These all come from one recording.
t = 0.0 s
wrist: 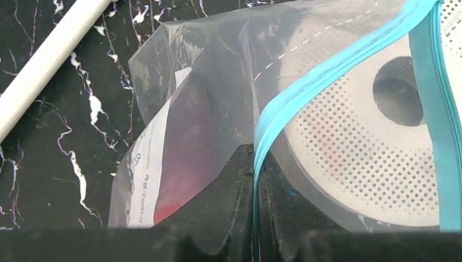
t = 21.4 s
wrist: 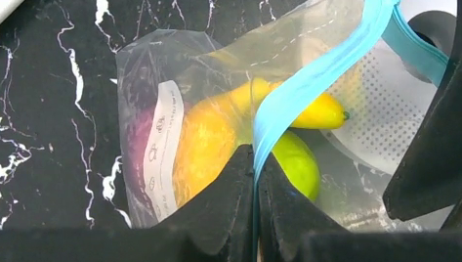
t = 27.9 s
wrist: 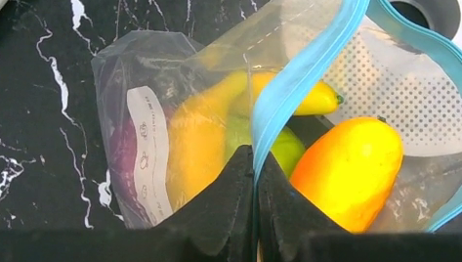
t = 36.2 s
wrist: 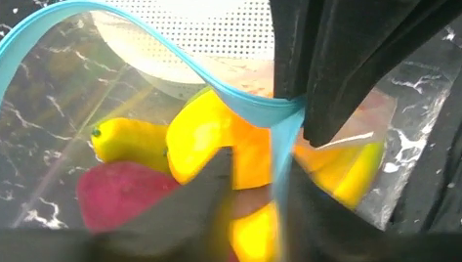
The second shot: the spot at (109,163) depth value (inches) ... 15.1
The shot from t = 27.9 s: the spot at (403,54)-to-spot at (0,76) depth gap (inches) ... 4.0
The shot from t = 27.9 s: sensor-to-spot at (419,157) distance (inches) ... 11.3
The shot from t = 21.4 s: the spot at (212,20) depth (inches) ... 14.8
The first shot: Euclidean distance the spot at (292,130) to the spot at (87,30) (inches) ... 9.2
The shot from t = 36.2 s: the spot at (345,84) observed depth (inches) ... 4.2
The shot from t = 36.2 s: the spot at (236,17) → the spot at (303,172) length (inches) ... 9.2
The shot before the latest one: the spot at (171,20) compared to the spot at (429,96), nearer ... spot at (429,96)
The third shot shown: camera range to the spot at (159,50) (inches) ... 14.3
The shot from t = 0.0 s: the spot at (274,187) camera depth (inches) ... 4.1
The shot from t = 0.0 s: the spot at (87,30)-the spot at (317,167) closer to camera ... spot at (317,167)
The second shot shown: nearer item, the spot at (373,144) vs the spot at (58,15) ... spot at (373,144)
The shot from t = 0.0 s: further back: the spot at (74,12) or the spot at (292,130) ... spot at (74,12)
